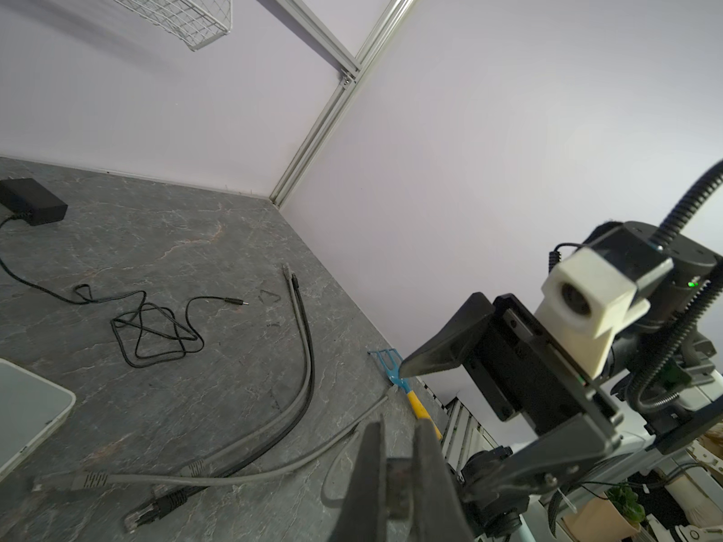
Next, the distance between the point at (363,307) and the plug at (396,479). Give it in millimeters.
771 mm

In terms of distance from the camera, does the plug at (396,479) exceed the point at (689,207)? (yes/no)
no

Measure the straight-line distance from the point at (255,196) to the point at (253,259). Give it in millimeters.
278 mm

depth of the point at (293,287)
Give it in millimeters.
644 mm

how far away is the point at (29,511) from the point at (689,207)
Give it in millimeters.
460 mm

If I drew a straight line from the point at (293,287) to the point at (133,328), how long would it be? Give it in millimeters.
284 mm

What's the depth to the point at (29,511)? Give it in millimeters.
254 mm

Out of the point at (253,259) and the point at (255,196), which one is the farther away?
the point at (255,196)

